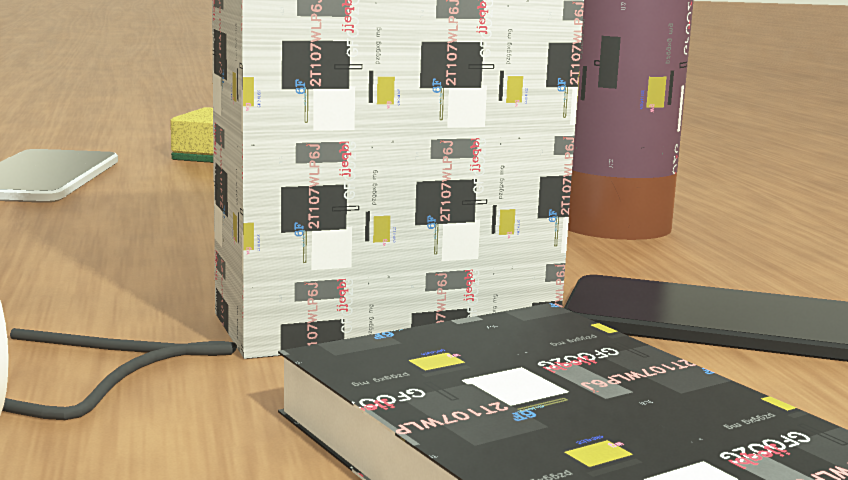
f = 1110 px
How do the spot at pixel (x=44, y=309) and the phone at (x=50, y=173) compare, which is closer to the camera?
the spot at pixel (x=44, y=309)
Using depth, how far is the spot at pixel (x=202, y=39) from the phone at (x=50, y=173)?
135.0 cm
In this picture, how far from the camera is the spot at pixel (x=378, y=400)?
37.5 cm
